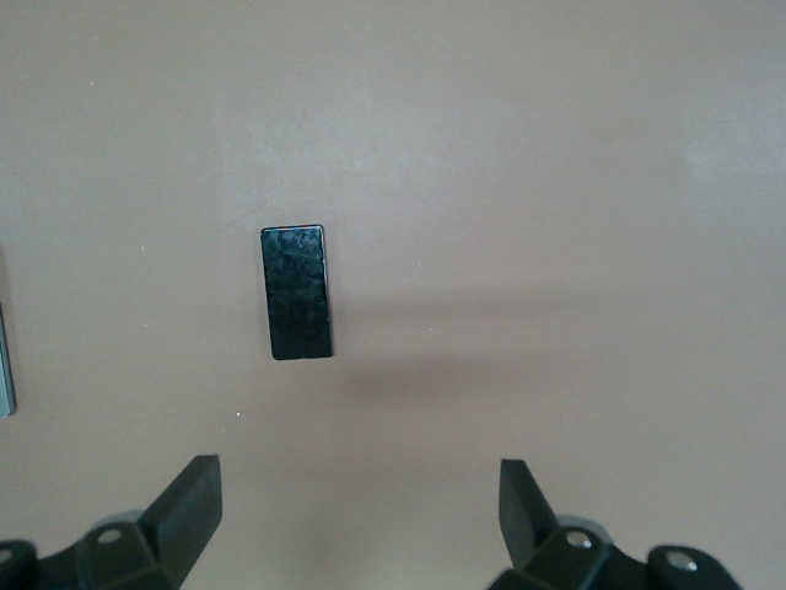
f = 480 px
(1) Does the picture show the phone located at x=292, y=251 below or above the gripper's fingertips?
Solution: Above.
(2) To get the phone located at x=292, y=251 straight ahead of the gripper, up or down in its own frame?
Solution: Up.
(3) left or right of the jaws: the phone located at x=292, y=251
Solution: Left.
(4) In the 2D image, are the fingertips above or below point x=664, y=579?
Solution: Above.
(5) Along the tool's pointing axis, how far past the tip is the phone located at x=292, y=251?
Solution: About 40.4 cm.
